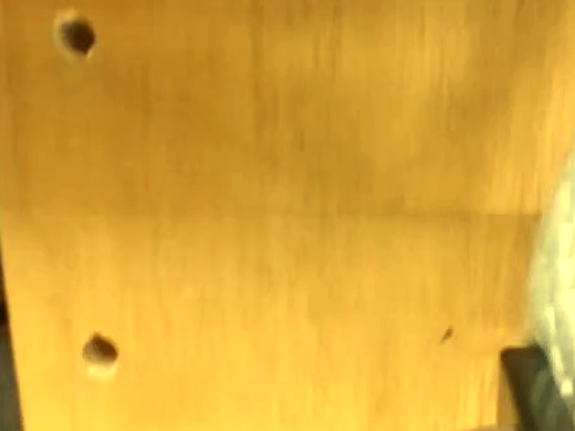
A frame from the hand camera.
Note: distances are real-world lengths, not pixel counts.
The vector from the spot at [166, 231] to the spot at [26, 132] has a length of 0.042 meters.
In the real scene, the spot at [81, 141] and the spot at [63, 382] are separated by 0.067 meters, point to point.
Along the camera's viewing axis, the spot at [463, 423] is 0.250 meters out.
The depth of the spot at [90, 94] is 0.247 meters.
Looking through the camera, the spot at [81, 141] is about 0.250 meters away.
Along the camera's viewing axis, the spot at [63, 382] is 0.269 meters out.
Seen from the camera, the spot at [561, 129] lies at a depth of 0.229 meters.
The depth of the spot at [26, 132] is 0.252 meters.
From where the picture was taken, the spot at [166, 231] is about 0.253 meters away.
